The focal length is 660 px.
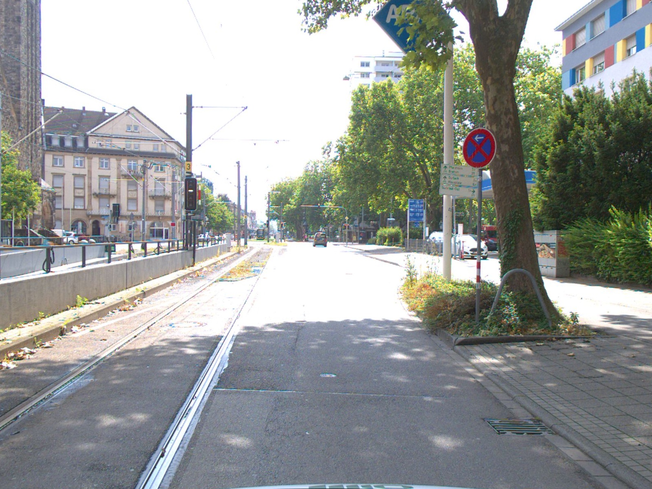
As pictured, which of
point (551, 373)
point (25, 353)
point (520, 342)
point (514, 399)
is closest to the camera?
point (514, 399)

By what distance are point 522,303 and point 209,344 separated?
4917 millimetres

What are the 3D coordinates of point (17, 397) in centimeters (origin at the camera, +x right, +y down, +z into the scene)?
(-287, 136, 611)

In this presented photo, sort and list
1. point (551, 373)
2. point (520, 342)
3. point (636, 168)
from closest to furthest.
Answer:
1. point (551, 373)
2. point (520, 342)
3. point (636, 168)

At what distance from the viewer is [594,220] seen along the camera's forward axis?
21.0m

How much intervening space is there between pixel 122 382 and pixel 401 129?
6139cm

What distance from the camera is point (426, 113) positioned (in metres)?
65.7

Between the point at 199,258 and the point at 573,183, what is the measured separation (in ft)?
54.2

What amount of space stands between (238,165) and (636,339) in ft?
167

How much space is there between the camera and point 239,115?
2823 centimetres

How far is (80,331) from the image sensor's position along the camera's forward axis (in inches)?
402

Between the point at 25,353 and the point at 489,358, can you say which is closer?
the point at 25,353

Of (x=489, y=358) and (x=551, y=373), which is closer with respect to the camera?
(x=551, y=373)

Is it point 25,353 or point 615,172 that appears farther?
point 615,172

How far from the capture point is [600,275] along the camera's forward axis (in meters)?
20.6

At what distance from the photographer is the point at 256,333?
10.2 metres

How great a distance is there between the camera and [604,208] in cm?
2078

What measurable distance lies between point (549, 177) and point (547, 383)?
56.8ft

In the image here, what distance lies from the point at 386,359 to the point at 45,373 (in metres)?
4.03

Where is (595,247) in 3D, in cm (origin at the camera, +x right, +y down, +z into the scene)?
(839, 8, 2048)

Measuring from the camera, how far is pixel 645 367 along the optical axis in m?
7.41

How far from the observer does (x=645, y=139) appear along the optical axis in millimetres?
20447

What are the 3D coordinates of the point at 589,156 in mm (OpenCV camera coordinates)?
(8544, -2713, 21295)
